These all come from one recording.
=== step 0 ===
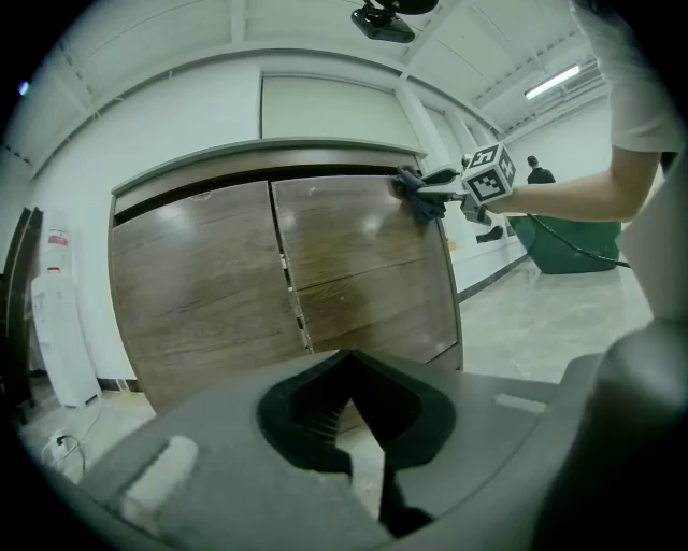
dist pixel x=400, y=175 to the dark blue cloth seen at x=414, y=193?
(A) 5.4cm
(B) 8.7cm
A
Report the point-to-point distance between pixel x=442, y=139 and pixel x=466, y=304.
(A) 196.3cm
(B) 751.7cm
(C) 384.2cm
A
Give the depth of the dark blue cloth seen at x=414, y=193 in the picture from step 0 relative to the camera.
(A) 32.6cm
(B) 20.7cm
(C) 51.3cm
A
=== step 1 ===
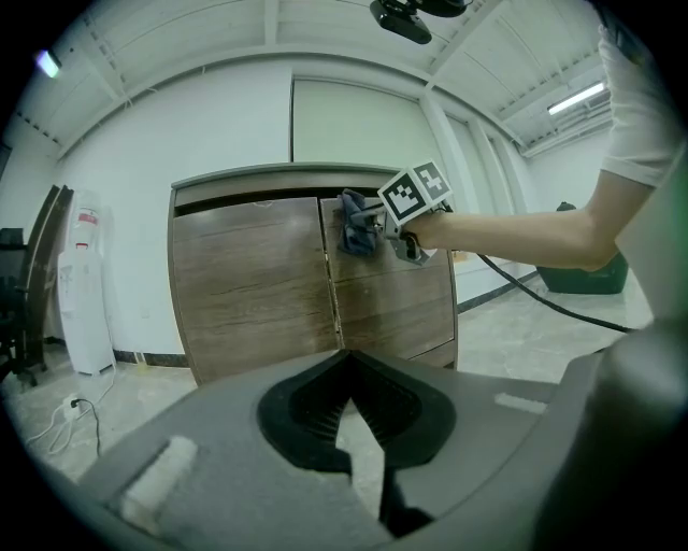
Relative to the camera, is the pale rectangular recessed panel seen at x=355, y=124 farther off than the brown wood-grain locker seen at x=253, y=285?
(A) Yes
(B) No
A
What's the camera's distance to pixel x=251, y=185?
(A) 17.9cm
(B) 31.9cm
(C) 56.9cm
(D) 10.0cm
B
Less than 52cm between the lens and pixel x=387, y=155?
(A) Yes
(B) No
B
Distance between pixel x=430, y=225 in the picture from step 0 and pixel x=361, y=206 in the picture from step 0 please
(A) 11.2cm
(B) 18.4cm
B
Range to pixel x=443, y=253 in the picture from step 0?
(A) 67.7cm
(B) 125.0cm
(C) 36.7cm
C
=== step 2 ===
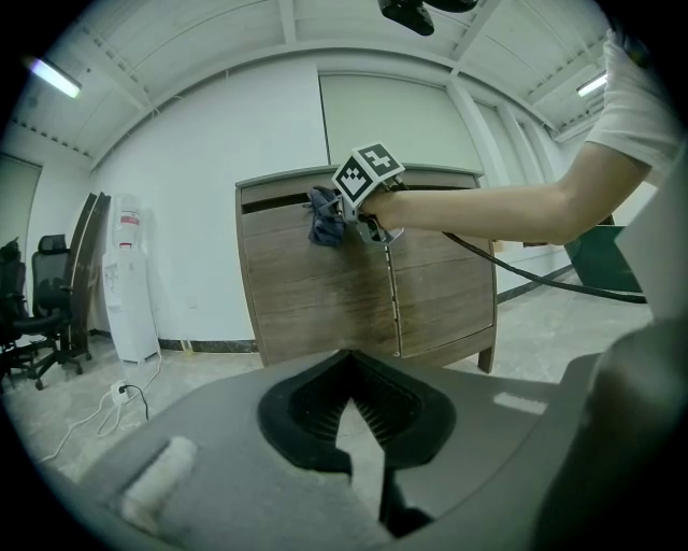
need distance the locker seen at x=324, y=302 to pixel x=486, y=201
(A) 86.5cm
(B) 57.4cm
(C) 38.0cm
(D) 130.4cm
C
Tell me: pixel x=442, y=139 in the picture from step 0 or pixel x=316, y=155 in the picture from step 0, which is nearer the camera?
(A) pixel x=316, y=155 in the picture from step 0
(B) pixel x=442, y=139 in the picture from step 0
A
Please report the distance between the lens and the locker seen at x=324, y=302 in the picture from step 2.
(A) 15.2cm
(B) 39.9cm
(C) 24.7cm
B
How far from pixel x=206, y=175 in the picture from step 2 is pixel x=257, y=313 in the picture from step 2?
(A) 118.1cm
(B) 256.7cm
A
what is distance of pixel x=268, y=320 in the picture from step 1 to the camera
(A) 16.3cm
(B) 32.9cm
B
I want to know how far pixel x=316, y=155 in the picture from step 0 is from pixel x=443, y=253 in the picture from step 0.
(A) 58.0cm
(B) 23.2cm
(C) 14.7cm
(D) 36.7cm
D
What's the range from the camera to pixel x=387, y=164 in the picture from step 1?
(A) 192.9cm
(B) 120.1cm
B
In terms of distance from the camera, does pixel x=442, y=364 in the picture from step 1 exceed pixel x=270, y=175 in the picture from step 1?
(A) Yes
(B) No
A
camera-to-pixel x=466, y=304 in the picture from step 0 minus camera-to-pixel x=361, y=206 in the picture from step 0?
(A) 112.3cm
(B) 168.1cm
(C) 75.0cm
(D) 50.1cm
C
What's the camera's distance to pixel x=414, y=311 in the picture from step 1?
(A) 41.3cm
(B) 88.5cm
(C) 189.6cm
A
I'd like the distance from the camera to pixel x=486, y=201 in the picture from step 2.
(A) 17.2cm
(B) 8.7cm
A
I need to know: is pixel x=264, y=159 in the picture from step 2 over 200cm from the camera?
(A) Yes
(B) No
B
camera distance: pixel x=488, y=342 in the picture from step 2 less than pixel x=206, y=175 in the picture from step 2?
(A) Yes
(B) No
A
